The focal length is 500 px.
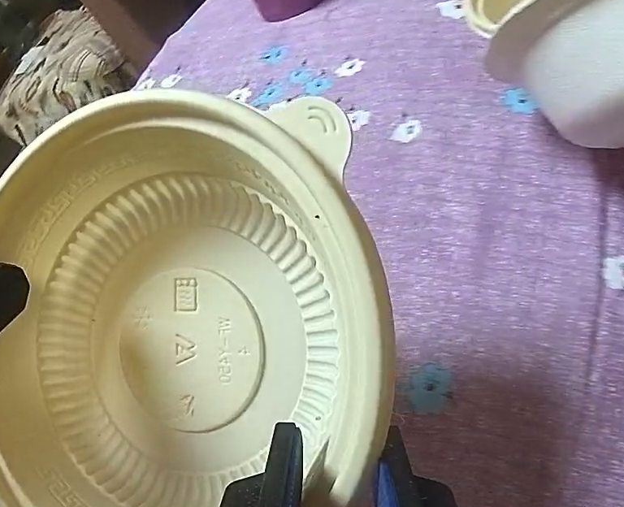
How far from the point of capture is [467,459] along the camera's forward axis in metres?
0.19

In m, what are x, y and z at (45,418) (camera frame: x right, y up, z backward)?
(-0.099, -0.058, -0.157)

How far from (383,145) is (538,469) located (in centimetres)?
19.9

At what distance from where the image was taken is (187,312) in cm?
16.9

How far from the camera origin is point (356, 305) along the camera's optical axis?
11.1 centimetres

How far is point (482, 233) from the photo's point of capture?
0.24 metres

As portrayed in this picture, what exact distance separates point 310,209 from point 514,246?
146 mm

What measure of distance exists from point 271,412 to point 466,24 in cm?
29.4

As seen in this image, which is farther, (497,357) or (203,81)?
(203,81)

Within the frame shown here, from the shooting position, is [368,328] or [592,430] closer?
[368,328]

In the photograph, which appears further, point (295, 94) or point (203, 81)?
point (203, 81)

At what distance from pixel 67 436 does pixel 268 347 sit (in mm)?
84

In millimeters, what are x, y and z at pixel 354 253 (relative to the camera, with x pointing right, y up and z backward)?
(10, 0, -113)

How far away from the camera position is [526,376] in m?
0.20

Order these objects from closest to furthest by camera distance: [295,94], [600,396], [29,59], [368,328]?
[368,328]
[600,396]
[295,94]
[29,59]

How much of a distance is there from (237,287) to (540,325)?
0.13m

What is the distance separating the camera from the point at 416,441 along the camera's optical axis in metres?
0.20

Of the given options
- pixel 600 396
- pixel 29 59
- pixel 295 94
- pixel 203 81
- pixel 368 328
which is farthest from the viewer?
pixel 29 59

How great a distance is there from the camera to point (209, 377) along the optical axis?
0.536 feet

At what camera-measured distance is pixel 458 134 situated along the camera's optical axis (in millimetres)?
273

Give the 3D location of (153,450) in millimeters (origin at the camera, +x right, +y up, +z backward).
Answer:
(-57, -69, -162)

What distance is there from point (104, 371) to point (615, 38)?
221 millimetres

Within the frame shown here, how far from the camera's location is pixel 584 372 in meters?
0.18
